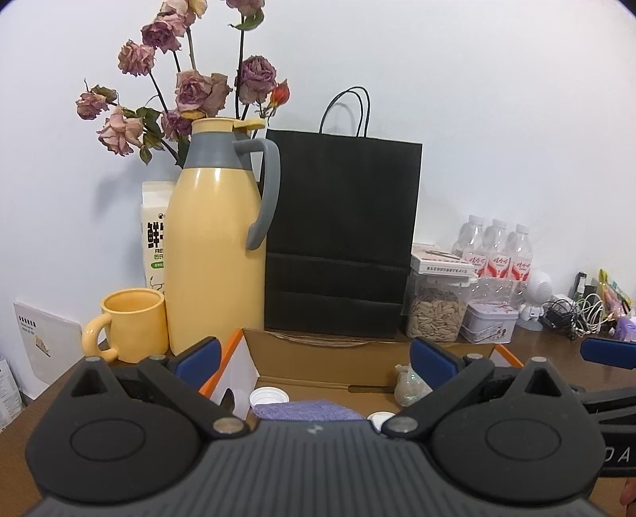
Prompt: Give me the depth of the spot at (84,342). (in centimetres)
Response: 27.0

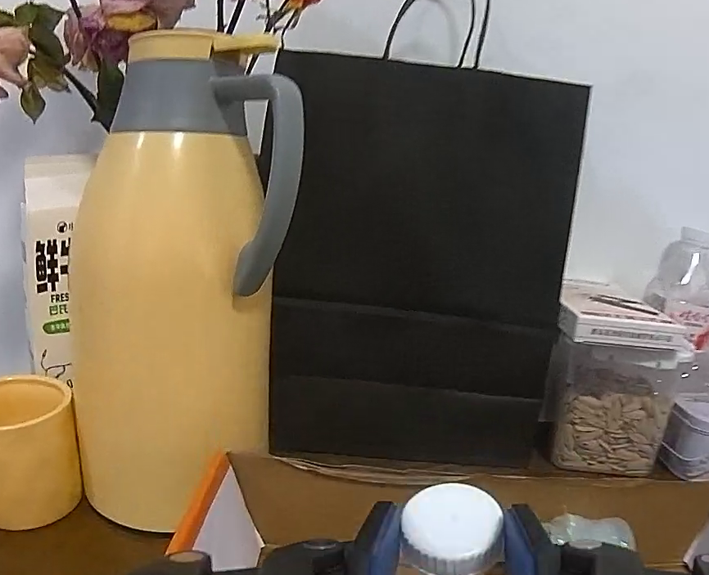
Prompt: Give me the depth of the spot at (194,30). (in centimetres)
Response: 34.1

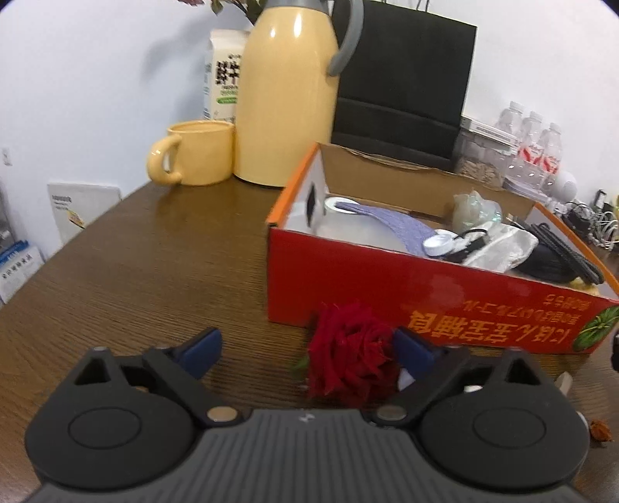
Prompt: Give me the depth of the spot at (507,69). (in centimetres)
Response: 41.6

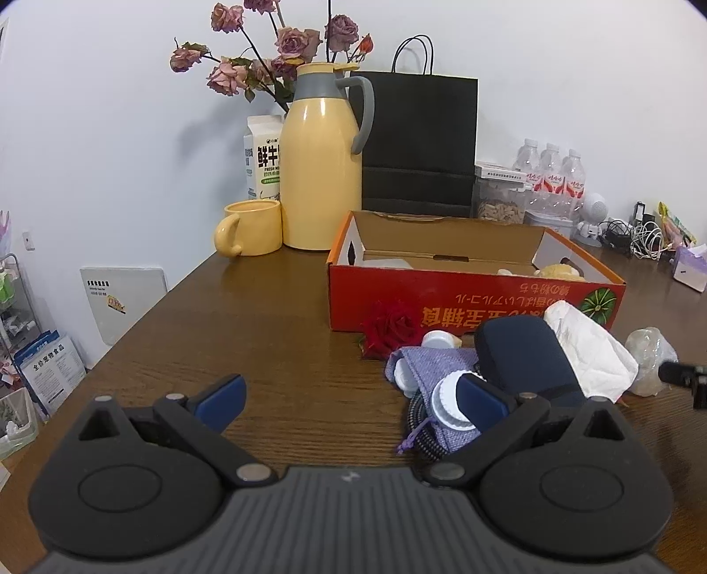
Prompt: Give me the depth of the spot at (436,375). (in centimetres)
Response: 22.4

